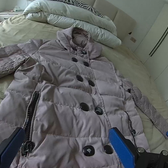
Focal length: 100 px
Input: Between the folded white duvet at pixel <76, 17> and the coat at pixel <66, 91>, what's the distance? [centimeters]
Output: 78.7 cm.
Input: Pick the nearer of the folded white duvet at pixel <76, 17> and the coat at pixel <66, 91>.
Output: The coat.
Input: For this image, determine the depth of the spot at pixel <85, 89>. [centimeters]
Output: 31.8 cm.
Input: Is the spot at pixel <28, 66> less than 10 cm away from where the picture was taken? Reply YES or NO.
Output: NO.
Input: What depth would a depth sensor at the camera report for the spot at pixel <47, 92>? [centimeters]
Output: 22.9 cm.
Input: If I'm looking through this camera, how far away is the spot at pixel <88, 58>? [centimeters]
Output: 46.6 cm.
